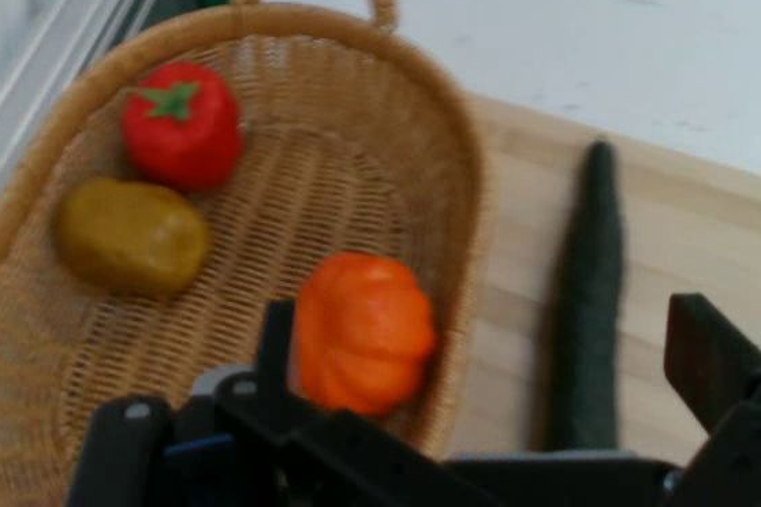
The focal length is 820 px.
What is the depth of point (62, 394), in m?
0.457
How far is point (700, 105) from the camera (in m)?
0.566
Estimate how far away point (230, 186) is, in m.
0.530
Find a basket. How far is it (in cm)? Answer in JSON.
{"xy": [365, 159], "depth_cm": 53.4}
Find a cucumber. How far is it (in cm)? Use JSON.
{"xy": [584, 418], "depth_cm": 40.9}
